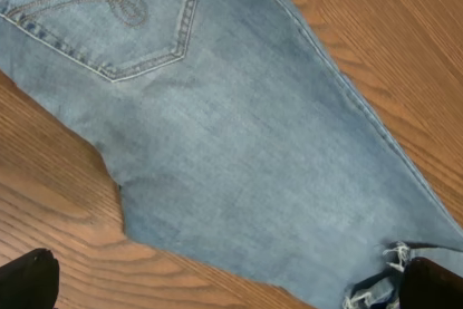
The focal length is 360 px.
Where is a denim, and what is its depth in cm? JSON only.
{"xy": [147, 34], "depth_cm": 31.1}
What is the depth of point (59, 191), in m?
0.294
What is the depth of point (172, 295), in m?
0.337
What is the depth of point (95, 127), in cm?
29.9
